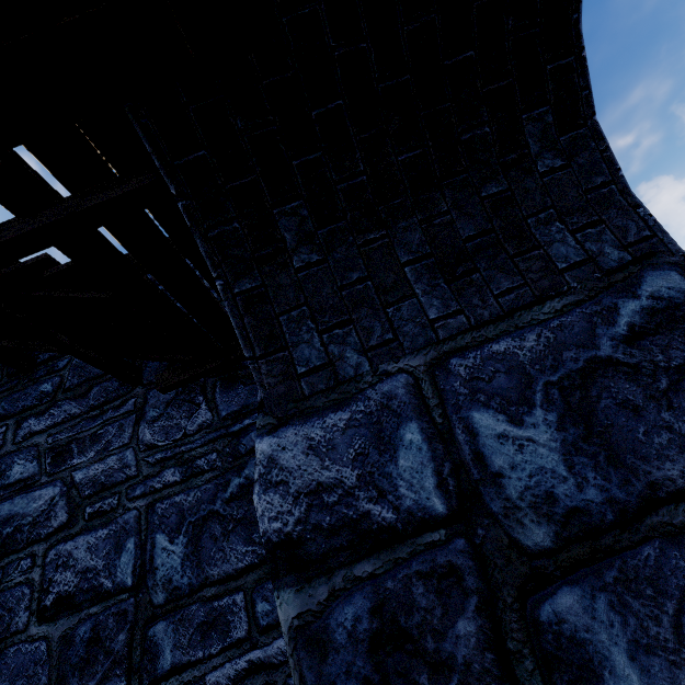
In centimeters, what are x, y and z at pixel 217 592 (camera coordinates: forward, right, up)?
(275, -97, -194)

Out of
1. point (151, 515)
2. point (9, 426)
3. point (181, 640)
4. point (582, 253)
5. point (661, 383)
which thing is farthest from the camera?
point (9, 426)

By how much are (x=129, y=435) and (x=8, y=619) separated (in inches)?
63.2

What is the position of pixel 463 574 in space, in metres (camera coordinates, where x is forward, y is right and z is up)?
(1.22, 0.42, -0.81)

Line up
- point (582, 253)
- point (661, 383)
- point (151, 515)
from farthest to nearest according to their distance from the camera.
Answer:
point (151, 515) → point (582, 253) → point (661, 383)

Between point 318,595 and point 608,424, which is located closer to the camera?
point 318,595

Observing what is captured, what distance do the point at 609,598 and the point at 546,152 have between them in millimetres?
1941

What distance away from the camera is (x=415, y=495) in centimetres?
136

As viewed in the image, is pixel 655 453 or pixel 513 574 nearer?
pixel 513 574

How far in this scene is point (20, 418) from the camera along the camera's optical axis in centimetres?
383

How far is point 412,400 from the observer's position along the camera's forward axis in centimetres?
153

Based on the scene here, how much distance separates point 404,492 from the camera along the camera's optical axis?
1.37 meters

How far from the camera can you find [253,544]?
2.86 metres

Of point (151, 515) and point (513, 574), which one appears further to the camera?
point (151, 515)

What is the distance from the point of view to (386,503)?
1.36 m

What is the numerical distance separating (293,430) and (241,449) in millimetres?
1917

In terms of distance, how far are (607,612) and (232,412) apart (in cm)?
300

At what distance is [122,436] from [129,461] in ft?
0.96

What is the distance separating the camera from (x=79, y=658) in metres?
2.71

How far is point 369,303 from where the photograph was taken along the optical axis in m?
1.75

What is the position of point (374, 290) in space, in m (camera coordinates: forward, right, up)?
(1.76, 0.16, 0.26)

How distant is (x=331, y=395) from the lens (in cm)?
161

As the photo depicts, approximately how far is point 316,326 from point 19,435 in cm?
397
